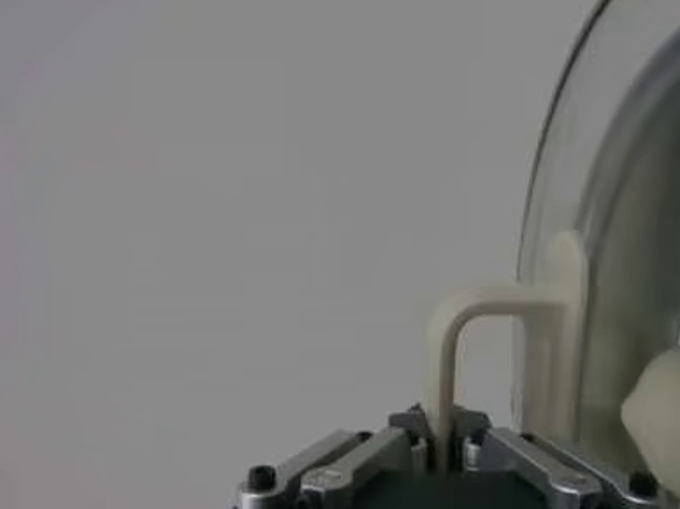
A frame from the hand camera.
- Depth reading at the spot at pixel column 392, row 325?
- Roughly 550 millimeters from the viewpoint.
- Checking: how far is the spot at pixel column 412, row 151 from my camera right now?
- That's 539 millimeters.
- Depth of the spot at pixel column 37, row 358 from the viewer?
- It's 566 millimeters away.
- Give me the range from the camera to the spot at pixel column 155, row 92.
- Roughly 546 millimeters from the viewpoint.
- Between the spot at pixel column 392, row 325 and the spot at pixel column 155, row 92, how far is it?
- Roughly 302 millimeters.
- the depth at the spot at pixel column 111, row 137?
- I'd estimate 550 millimeters.
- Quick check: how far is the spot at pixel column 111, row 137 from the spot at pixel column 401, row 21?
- roughly 282 millimeters
